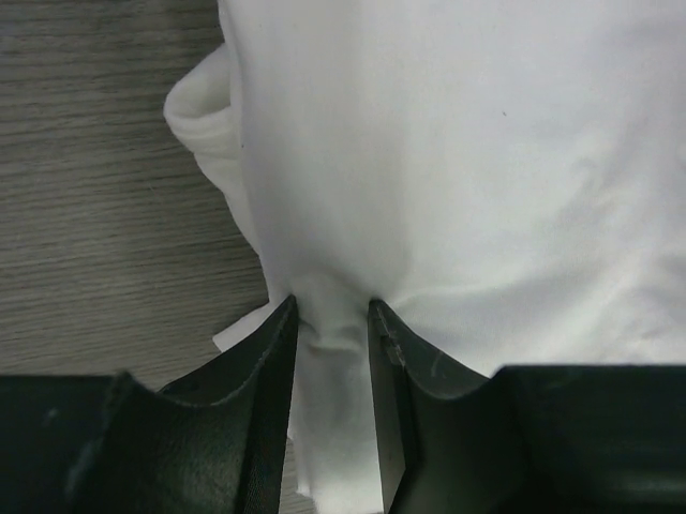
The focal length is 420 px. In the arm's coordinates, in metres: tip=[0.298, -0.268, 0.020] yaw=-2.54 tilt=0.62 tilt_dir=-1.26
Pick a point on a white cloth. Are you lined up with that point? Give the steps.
White cloth: pixel (467, 163)
Where the gripper would land if lowered vertically: (334, 310)
Error right in the picture ≈ 0.044 m
Error up in the picture ≈ 0.051 m
Picture right, in the arm's axes = (cos(yaw), sin(yaw)) = (cos(-2.54), sin(-2.54)) = (-0.824, -0.566)
Picture up, in the arm's axes = (-sin(yaw), cos(yaw)) = (0.566, -0.824)
Move = error right × picture right + error up × picture up = 0.044 × (-0.824, -0.566) + 0.051 × (0.566, -0.824) = (-0.007, -0.067) m
Target = tip + move = (0.298, -0.268) + (-0.007, -0.067) = (0.291, -0.335) m
Distance to move = √((-0.007)² + (-0.067)²) = 0.067 m
Lined up (within 0.02 m)? 0.067 ≥ 0.02, so no
